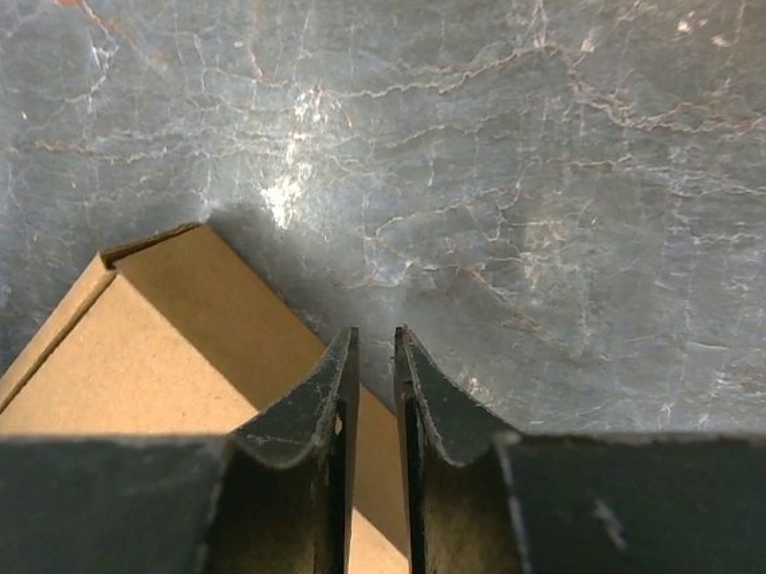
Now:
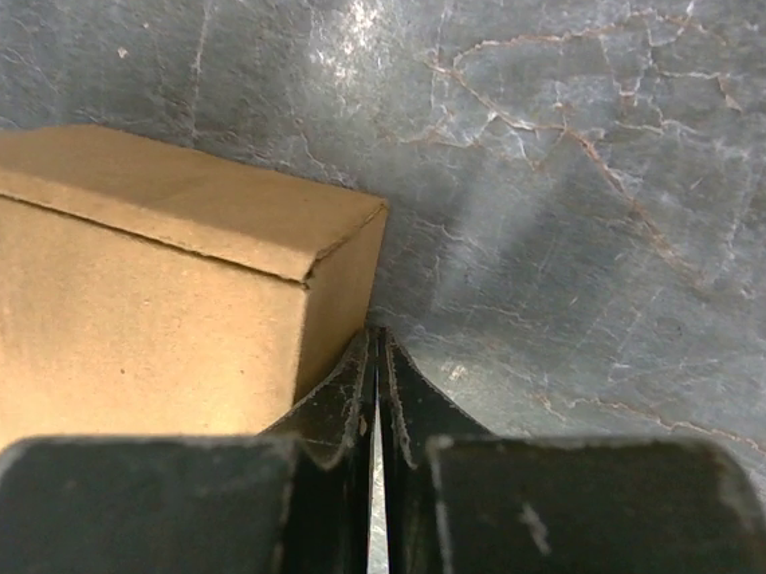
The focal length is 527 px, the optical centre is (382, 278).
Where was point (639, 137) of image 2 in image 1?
[507, 265]
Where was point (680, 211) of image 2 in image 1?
[546, 309]
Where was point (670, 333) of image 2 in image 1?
[563, 393]
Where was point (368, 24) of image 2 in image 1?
[314, 216]
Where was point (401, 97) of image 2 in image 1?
[345, 259]
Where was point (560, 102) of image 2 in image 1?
[451, 250]
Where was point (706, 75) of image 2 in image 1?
[539, 223]
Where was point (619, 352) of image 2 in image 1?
[532, 412]
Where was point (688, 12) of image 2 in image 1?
[517, 188]
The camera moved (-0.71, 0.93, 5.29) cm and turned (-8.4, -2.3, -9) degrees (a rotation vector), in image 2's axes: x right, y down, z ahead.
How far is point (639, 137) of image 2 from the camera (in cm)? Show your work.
Match in image 1: (507, 265)
Lens distortion: small
With the camera's turn undone = (507, 265) rotated by (8.4, 2.3, 9) degrees = (538, 209)
Disparity in x = 538 - 639 = -101 px
Pixels from centre = 538 - 382 = 156 px
Depth = (focal length · move right - pixels from centre · move ahead) / disparity = (527 · (-0.71) - 156 · 5.29) / (-101) = (-374.17 - 825.24) / (-101) = -1199.41 / (-101) = 11.9 cm
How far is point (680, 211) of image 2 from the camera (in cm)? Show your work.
Match in image 1: (546, 309)
Lens distortion: small
With the camera's turn undone = (546, 309) rotated by (8.4, 2.3, 9) degrees = (568, 259)
Disparity in x = 568 - 680 = -112 px
Pixels from centre = 568 - 382 = 186 px
Depth = (focal length · move right - pixels from centre · move ahead) / disparity = (527 · (-0.71) - 186 · 5.29) / (-112) = (-374.17 - 983.94) / (-112) = -1358.11 / (-112) = 12.1 cm
